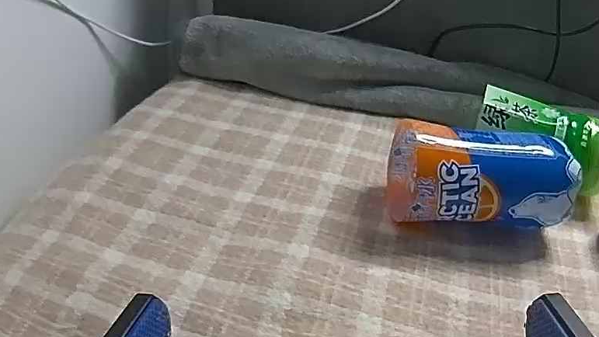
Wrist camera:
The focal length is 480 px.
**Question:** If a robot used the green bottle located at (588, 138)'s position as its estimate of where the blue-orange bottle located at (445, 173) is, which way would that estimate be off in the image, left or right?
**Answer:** right

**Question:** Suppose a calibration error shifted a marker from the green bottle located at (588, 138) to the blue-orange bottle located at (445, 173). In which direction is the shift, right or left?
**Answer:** left

